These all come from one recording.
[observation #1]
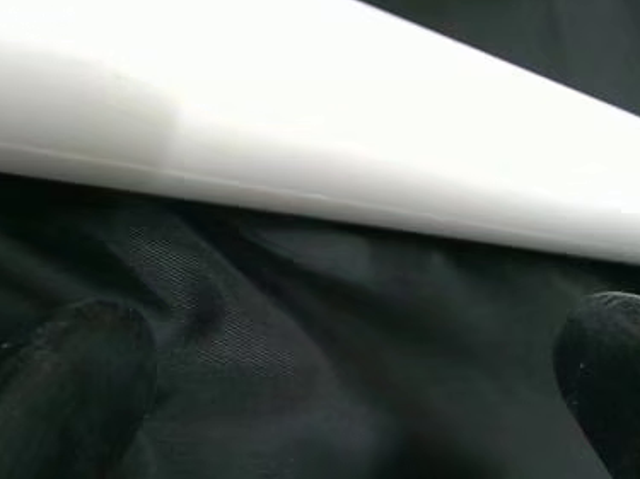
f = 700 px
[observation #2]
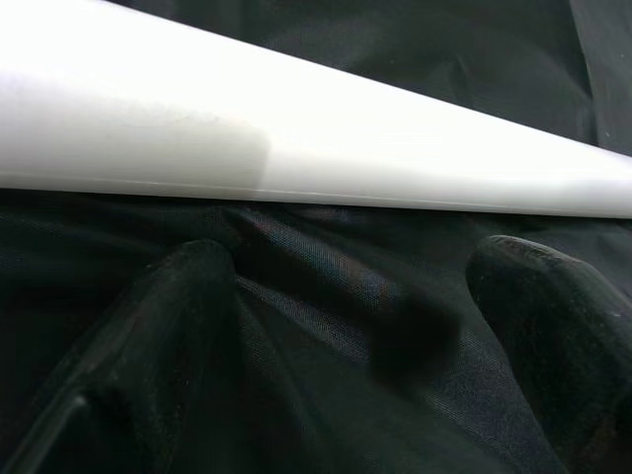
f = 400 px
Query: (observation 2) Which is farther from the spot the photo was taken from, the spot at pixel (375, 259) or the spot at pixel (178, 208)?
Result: the spot at pixel (375, 259)
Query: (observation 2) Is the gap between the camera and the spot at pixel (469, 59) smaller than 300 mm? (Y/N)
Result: Y
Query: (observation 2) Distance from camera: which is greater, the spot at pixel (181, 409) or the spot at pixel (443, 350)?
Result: the spot at pixel (443, 350)
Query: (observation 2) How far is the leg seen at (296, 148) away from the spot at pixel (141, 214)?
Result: about 40 mm
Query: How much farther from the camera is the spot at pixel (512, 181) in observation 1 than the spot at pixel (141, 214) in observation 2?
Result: 23 mm
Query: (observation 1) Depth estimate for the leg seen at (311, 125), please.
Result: about 99 mm
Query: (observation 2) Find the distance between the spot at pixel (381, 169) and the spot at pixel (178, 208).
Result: about 52 mm
